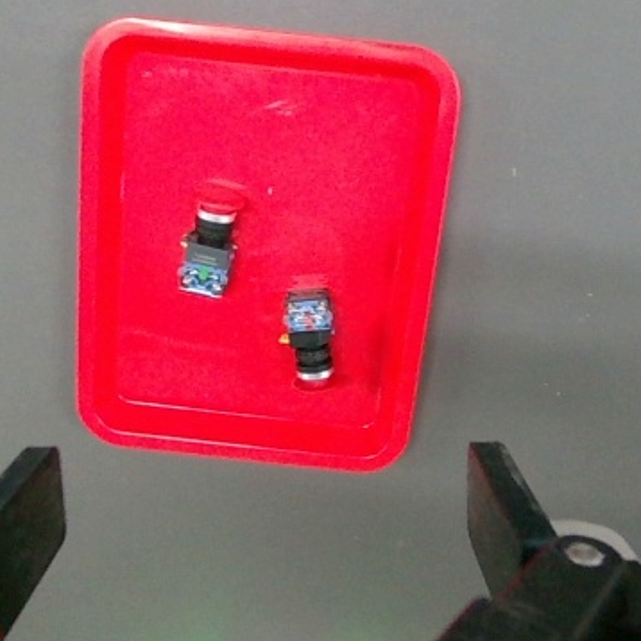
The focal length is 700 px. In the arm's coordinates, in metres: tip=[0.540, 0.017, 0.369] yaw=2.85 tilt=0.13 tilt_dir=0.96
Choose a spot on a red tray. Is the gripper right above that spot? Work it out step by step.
Red tray: at (324, 131)
Where the gripper would land: (318, 206)
Gap right in the picture ≈ 0.006 m
Gap up in the picture ≈ 0.057 m
Picture right, in the arm's axes = (cos(yaw), sin(yaw)) = (cos(2.85), sin(2.85)) = (-0.958, 0.287)
Picture up, in the arm's axes = (-sin(yaw), cos(yaw)) = (-0.287, -0.958)
Move = gap right · picture right + gap up · picture up = 0.006 · (-0.958, 0.287) + 0.057 · (-0.287, -0.958) = (-0.022, -0.053) m
Goal = tip + move = (0.540, 0.017) + (-0.022, -0.053) = (0.518, -0.036) m
Length of the move = √((-0.022)² + (-0.053)²) = 0.057 m
Lined up (within 0.02 m)? 0.057 ≥ 0.02, so no
